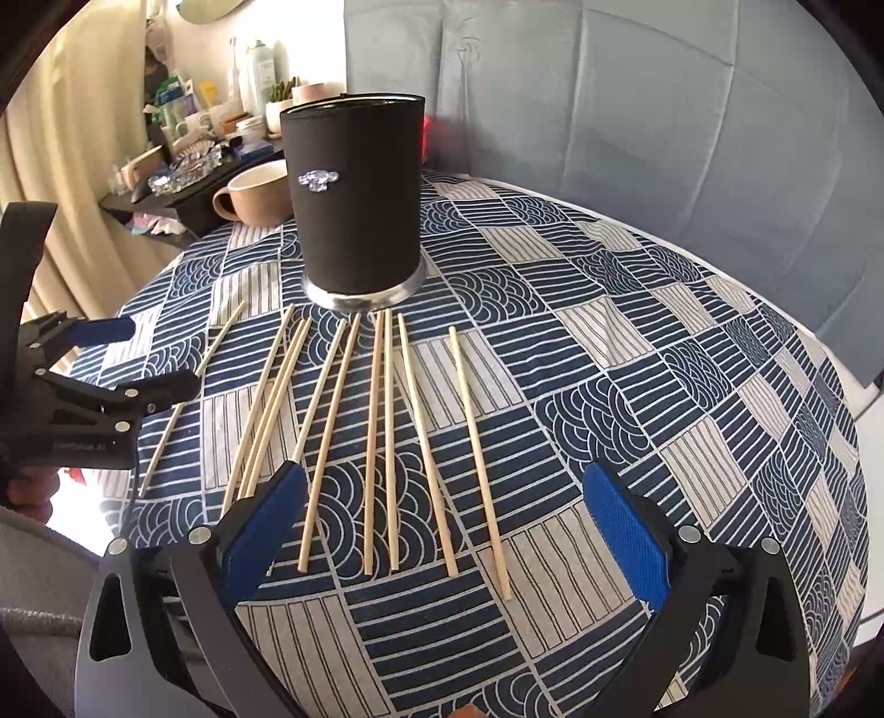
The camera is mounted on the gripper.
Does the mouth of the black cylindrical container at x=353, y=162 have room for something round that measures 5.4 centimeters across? yes
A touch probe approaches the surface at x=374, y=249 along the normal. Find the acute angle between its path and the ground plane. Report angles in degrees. 0
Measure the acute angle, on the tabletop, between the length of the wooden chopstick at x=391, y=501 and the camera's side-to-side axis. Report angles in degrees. 84
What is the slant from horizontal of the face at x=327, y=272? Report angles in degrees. 90
